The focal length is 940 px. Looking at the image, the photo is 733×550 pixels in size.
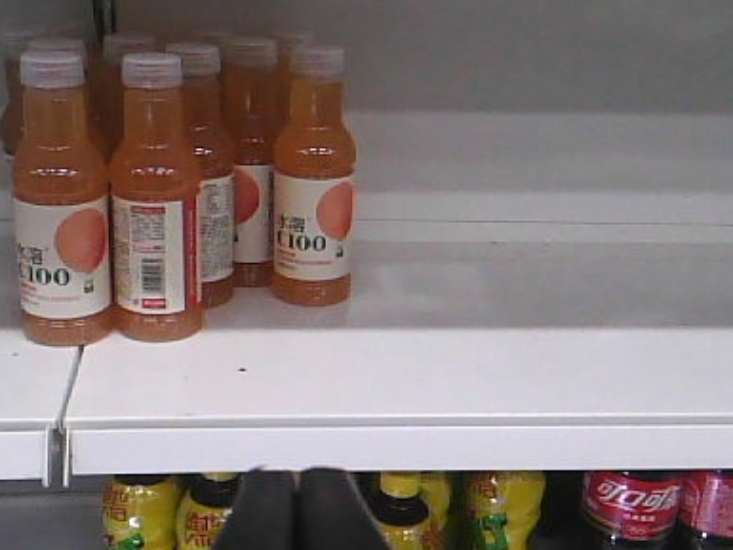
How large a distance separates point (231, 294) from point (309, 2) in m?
0.269

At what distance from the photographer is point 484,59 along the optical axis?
86.3cm

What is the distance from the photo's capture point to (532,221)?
0.927 m

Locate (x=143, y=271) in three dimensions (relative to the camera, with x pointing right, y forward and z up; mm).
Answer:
(-155, 644, 3)

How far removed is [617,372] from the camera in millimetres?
674

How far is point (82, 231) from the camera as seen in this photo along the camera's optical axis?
62.3 cm

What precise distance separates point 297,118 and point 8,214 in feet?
1.000

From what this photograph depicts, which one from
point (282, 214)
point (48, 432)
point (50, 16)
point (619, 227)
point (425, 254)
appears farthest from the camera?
point (619, 227)

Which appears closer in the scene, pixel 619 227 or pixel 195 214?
pixel 195 214

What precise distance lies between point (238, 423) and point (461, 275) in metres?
0.319

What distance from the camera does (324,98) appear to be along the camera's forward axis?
703mm

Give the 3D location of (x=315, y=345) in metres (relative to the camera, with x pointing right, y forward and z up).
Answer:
(-0.038, 0.680, -0.051)

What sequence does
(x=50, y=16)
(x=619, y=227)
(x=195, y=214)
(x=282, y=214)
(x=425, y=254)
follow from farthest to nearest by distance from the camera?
1. (x=619, y=227)
2. (x=425, y=254)
3. (x=50, y=16)
4. (x=282, y=214)
5. (x=195, y=214)

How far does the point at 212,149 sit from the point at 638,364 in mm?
341

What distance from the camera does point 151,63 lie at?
613 mm

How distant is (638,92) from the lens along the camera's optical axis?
2.936 ft

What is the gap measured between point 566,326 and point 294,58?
29.2 cm

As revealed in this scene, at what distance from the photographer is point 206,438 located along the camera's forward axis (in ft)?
1.862

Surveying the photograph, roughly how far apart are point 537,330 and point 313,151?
0.219m

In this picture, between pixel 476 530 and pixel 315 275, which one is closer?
pixel 315 275

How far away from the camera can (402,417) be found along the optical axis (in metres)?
0.591

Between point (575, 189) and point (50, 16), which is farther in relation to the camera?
point (575, 189)

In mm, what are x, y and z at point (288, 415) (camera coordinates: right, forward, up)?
(-49, 583, -88)
